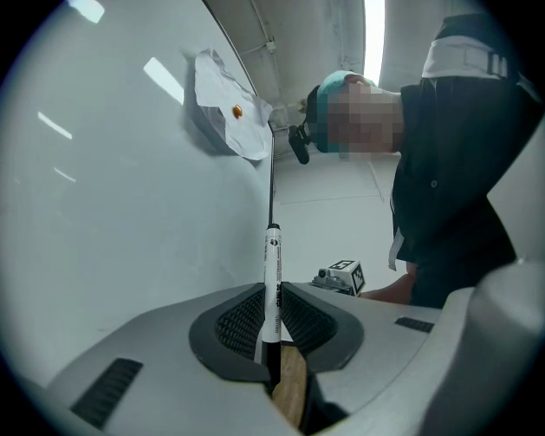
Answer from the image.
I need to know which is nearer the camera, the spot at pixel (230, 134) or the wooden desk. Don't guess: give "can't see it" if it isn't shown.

can't see it

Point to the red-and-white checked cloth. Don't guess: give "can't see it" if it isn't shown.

can't see it

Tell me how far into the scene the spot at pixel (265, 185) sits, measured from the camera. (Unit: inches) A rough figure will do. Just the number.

15

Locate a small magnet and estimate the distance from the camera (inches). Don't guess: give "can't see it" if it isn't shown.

(236, 110), 9 in

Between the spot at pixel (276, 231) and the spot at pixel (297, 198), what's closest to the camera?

spot at pixel (276, 231)

